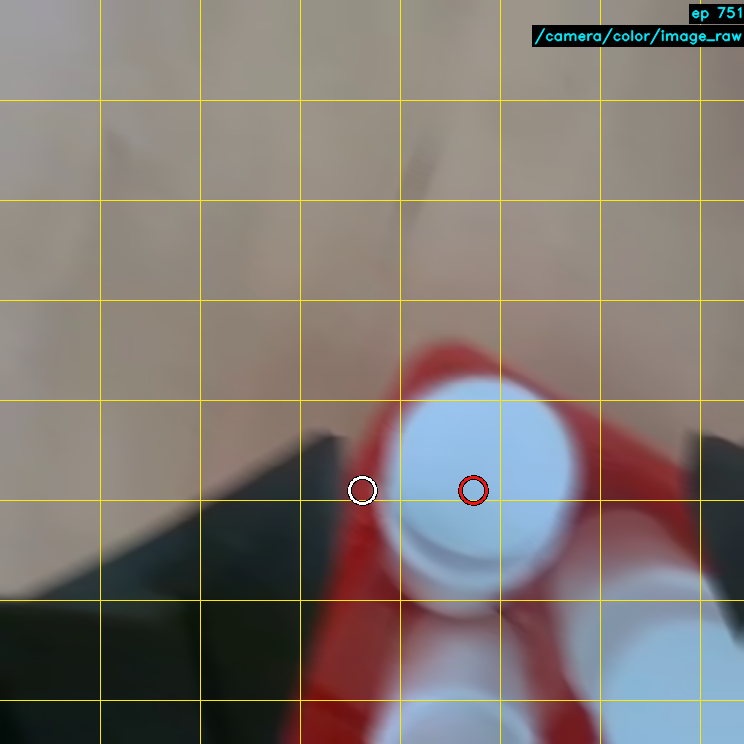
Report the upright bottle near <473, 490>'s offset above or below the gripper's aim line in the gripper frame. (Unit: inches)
down: 0.2 inches
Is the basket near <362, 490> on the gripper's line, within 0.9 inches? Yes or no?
no
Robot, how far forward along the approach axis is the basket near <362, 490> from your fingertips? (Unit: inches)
3.0 inches
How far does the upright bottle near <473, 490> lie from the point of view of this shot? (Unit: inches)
4.7 inches
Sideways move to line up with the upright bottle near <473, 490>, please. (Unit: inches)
left: 0.2 inches
